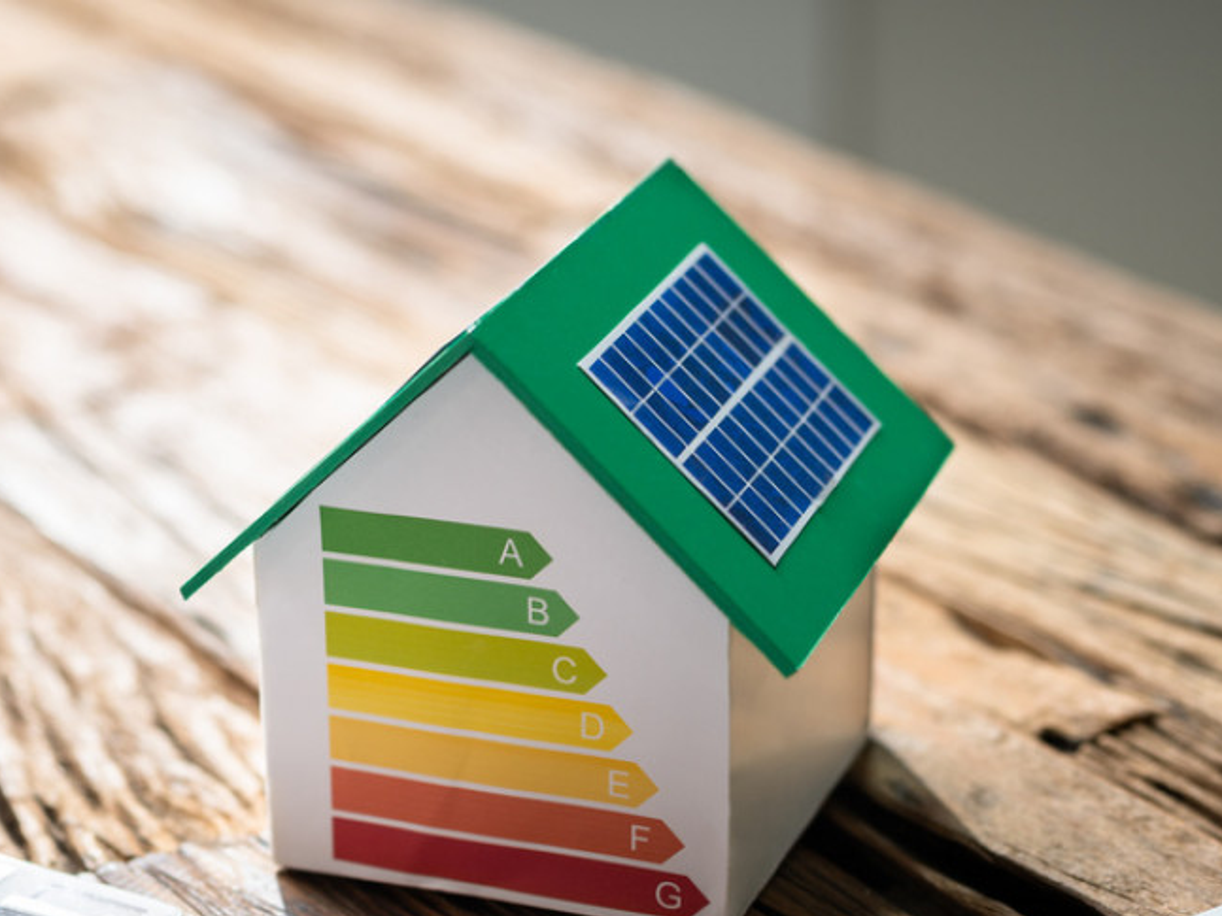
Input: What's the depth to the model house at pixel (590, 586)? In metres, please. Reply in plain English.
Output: From the lens, the model house at pixel (590, 586) is about 0.611 metres away.
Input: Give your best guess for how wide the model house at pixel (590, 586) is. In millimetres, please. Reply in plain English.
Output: Side to side, the width of the model house at pixel (590, 586) is about 122 millimetres.
